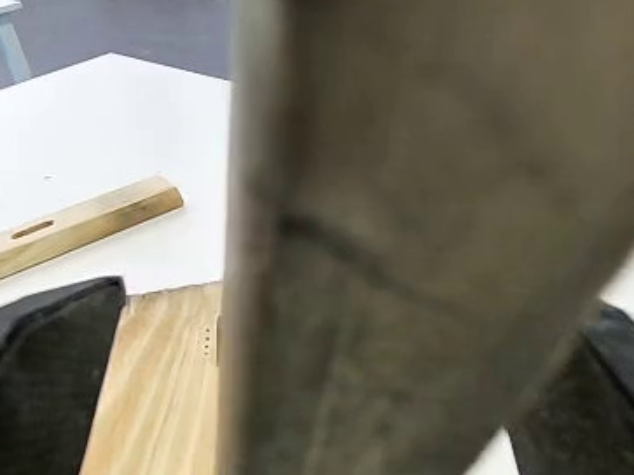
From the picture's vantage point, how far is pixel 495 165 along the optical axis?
0.06m

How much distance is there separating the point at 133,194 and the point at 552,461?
39.0 centimetres

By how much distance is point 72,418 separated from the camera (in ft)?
0.26

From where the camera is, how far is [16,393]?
0.07 meters

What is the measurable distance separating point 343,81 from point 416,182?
16 millimetres

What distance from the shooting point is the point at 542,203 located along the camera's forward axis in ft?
0.19

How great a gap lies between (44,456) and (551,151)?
0.07 metres

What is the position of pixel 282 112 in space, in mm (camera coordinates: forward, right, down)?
(48, -3, -11)

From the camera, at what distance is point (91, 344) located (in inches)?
3.40

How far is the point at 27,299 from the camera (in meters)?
0.08

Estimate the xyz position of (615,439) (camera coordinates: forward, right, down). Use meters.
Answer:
(0.063, 0.035, 0.024)

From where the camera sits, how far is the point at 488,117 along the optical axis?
0.171 ft

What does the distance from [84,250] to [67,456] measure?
35.0 cm

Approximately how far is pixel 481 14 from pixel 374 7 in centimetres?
1.0

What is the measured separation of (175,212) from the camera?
0.42 metres

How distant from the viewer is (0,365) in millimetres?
65

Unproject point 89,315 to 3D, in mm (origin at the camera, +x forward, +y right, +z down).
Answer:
(86, -37, 13)

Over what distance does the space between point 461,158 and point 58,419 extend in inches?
2.57
